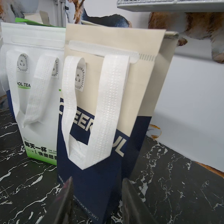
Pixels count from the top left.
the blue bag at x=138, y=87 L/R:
right
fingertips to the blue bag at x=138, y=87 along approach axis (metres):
0.051
